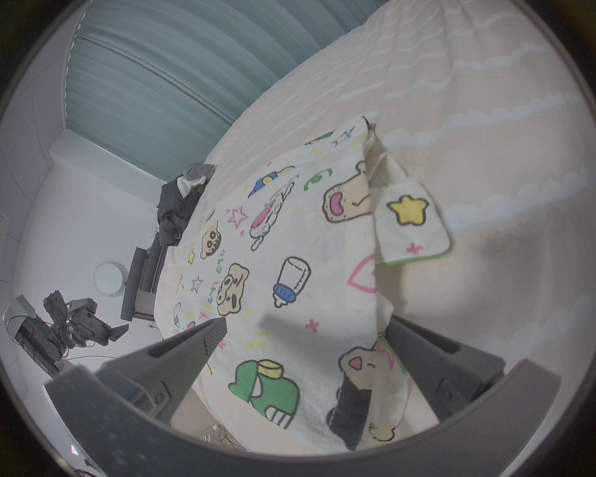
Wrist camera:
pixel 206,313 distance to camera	0.141m.
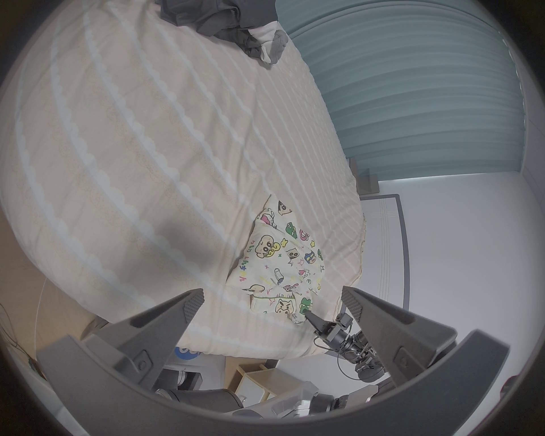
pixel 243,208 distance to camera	0.281m.
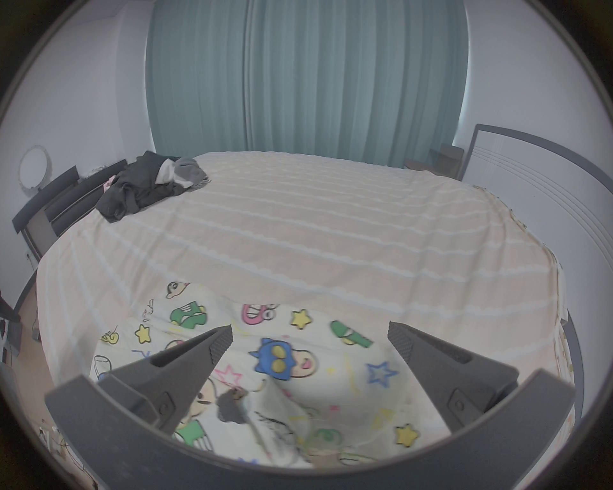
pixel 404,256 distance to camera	0.292m.
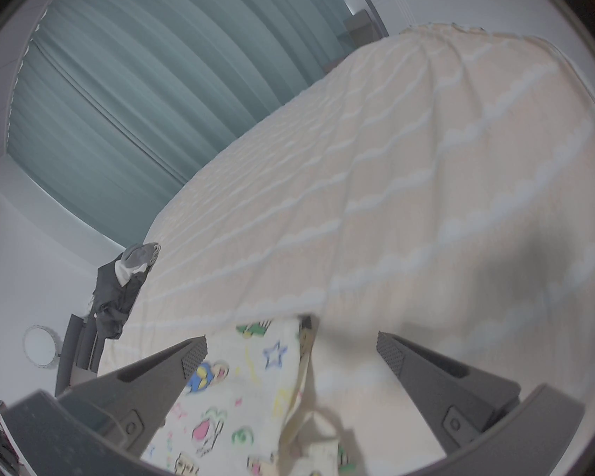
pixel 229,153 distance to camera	0.800m.
